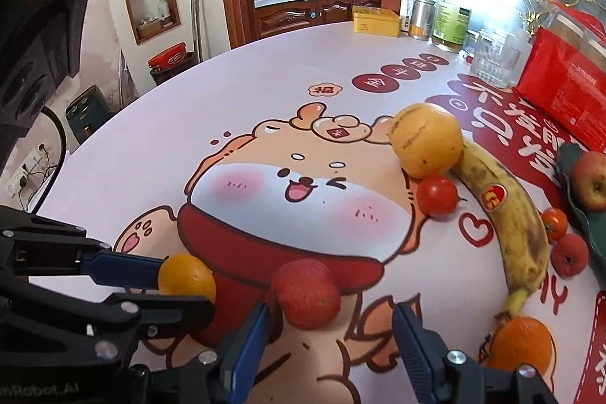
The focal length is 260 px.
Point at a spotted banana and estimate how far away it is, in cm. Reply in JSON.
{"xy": [509, 220], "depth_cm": 13.8}
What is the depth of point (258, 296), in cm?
13.5
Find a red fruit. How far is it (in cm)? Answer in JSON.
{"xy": [308, 293], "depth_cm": 10.9}
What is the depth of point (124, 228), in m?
0.156
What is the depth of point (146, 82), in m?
0.956
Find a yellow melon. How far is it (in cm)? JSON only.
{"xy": [427, 145], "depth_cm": 14.3}
